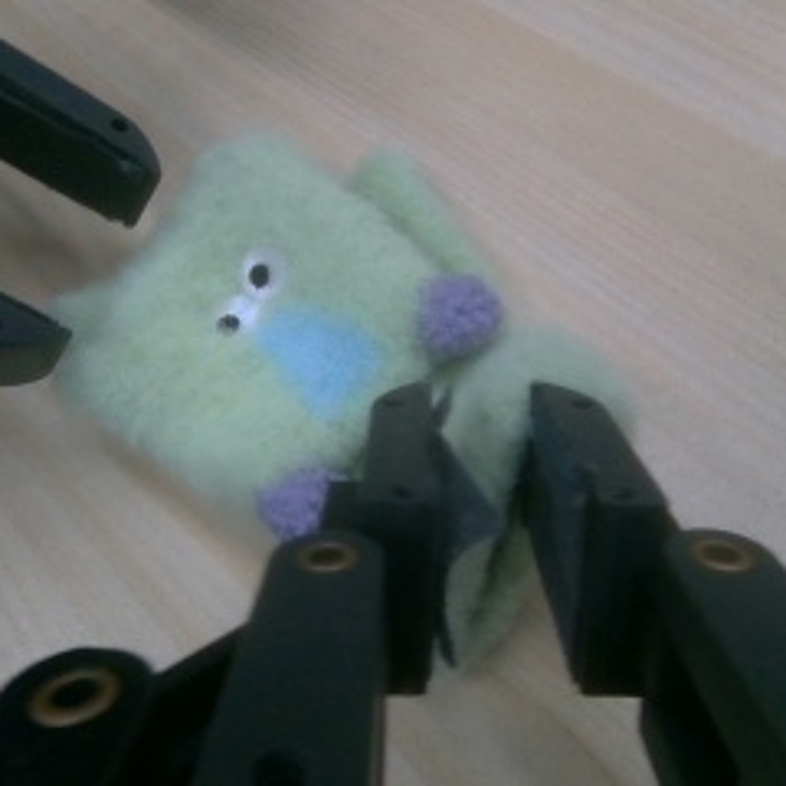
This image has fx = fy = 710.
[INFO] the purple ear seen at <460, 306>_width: 1.2cm
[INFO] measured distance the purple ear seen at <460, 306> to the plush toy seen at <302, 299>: 2.8cm
